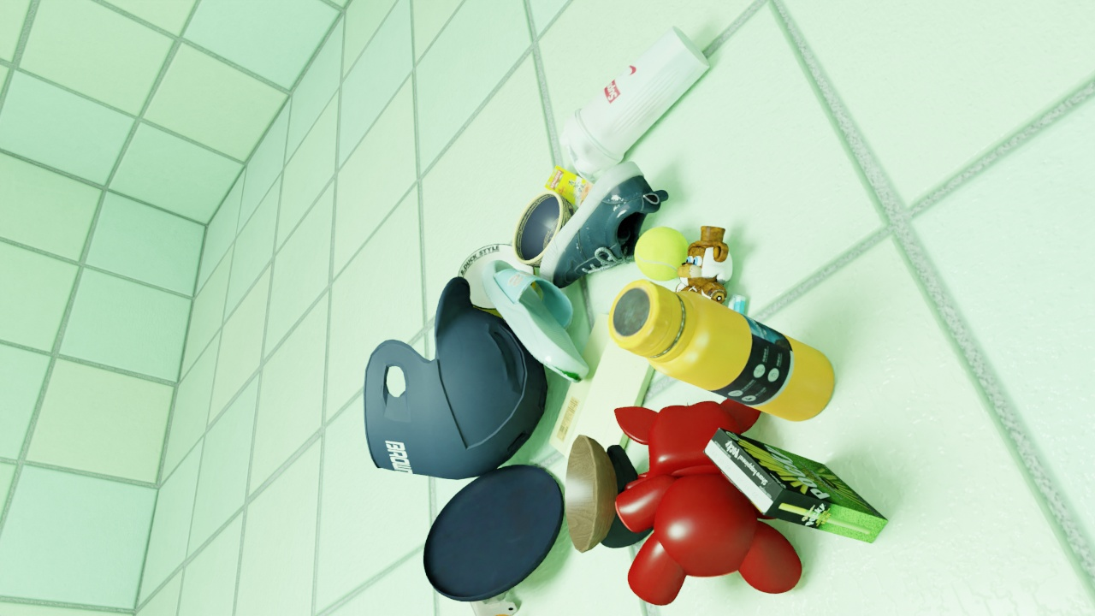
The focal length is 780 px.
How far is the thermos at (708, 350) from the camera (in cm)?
70.6
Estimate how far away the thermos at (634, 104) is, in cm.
106.7
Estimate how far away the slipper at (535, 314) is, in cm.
103.1
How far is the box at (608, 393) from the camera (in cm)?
96.8
